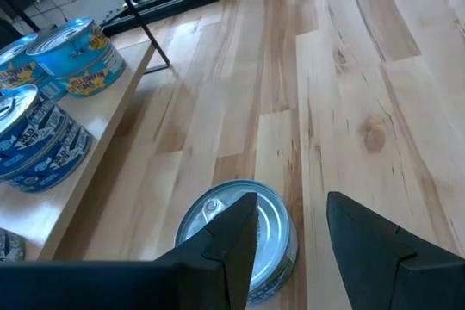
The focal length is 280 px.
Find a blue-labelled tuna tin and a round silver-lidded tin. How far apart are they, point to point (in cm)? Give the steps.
Blue-labelled tuna tin: at (47, 169), depth ≈ 25.2 cm
Round silver-lidded tin: at (277, 237), depth ≈ 18.1 cm
Difference in the image plane ≈ 21.2 cm
Depth difference = 25.2 - 18.1 = 7.1 cm
Total distance = √(difference in the image plane² + depth difference²) = √(21.2² + 7.1²) = 22.4 cm
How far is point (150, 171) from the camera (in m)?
0.303
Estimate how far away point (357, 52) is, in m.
0.320
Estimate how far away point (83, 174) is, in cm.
26.7
